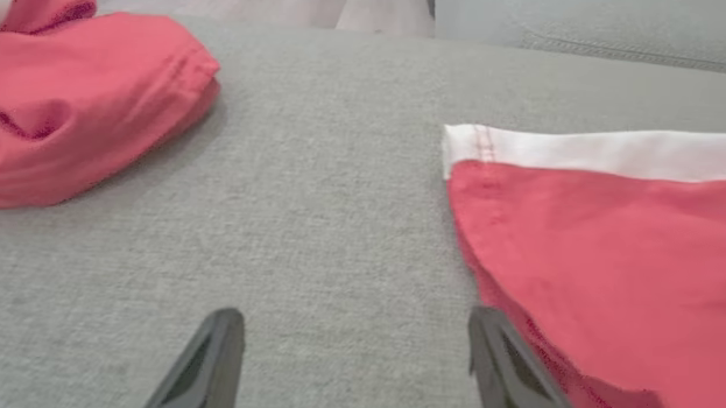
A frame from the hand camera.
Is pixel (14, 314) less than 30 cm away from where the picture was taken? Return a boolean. true
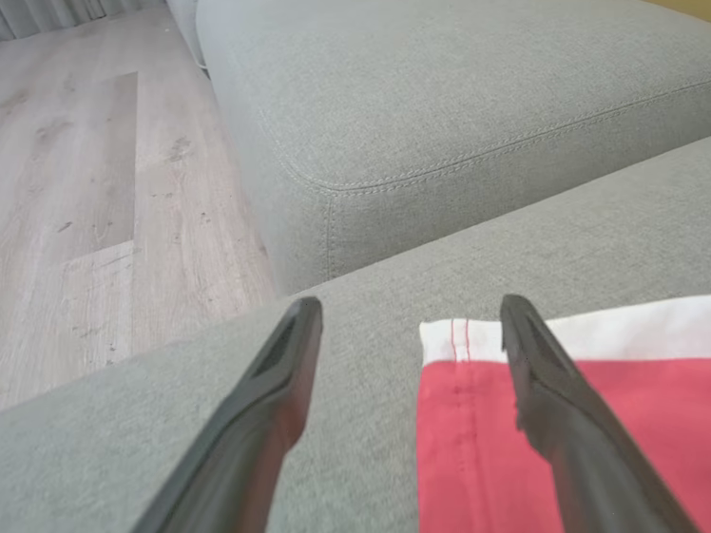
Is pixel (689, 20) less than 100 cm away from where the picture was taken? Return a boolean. true
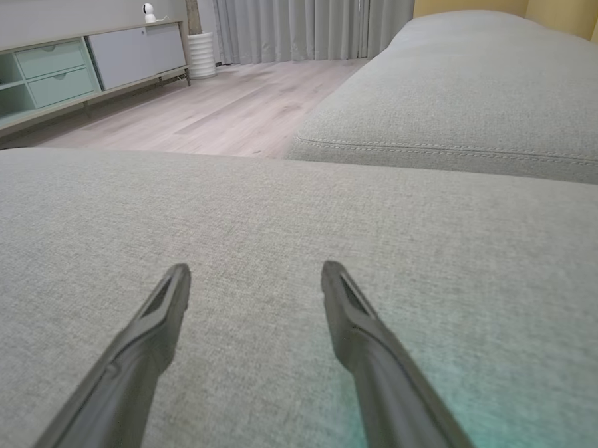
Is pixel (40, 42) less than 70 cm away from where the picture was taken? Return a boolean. false
